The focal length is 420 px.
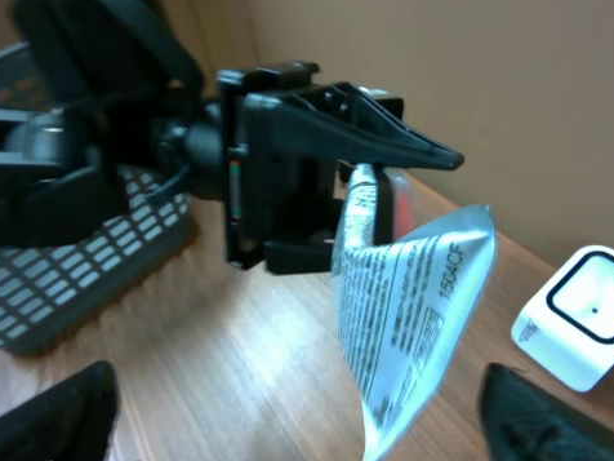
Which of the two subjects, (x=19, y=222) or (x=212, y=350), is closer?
(x=19, y=222)

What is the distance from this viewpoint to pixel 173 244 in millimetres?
662

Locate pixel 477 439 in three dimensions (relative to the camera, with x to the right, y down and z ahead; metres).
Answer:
(0.170, 0.208, 0.418)

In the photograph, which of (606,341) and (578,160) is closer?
(606,341)

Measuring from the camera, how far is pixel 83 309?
59.2cm

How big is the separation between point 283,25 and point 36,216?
714 mm

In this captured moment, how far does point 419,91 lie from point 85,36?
1.638 ft

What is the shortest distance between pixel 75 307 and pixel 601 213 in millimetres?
675

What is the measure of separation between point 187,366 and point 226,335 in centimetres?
6.0

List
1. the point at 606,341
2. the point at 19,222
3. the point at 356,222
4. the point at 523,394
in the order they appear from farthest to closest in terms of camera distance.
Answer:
1. the point at 606,341
2. the point at 19,222
3. the point at 356,222
4. the point at 523,394

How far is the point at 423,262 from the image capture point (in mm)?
95

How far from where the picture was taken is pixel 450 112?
579mm

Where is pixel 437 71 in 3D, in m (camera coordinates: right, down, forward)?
(0.174, -0.211, 0.557)

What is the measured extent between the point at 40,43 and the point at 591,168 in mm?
504

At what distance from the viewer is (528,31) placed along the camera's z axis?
1.413 feet

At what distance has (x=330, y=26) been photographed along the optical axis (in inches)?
27.26

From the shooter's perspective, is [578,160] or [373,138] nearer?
[373,138]

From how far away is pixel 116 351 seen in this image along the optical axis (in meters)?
0.550

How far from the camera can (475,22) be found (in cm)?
47.5

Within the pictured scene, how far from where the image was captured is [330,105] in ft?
0.650

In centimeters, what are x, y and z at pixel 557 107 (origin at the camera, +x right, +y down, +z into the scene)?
(26.8, -13.1, 44.8)

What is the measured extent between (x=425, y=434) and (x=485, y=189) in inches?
13.48

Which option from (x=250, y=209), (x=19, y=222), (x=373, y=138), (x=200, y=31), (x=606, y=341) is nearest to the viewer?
(x=373, y=138)
